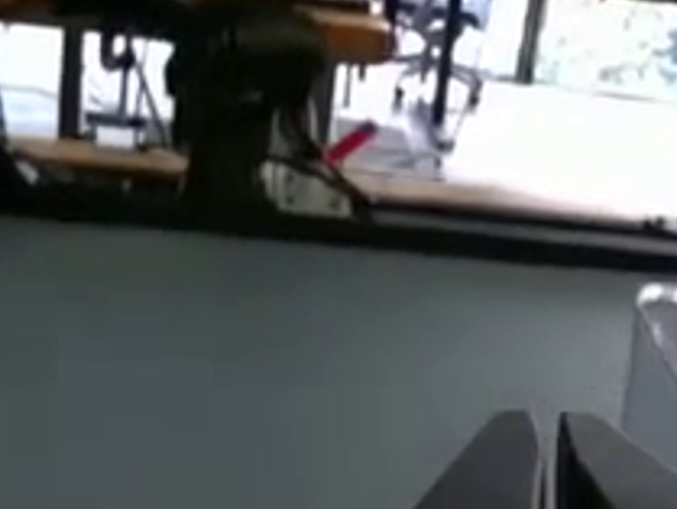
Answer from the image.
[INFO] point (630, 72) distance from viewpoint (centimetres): 409.1
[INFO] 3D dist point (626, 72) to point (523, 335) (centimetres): 371.7
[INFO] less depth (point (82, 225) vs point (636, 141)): point (82, 225)
